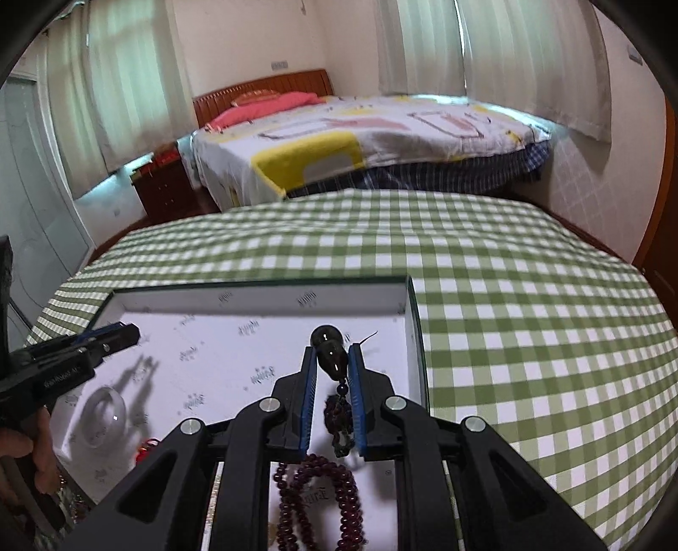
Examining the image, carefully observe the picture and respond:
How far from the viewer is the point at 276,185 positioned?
42.1 centimetres

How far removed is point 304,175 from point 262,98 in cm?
184.9

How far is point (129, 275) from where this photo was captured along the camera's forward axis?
0.32m

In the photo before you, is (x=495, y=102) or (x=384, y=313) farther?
(x=495, y=102)

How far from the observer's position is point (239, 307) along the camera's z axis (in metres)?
0.21

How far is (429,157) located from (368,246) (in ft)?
1.53

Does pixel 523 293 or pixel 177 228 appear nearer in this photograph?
pixel 523 293

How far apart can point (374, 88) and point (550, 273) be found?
88.92 inches

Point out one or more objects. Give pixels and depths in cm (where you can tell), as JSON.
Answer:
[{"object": "dark gourd pendant", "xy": [329, 354], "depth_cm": 11.9}, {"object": "dark red bead bracelet", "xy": [316, 500]}]

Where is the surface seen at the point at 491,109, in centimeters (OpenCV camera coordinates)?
(83.6, -94.2, 90.7)

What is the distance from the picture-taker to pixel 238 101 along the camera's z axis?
163.8cm

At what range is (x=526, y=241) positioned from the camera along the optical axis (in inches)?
10.16

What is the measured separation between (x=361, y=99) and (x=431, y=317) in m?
1.82

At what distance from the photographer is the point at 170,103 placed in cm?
144.3

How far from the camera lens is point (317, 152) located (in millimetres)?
434

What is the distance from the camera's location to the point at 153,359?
7.60 inches

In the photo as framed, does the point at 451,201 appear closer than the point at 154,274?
No

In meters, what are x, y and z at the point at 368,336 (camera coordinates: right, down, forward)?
(0.027, 0.033, 0.183)
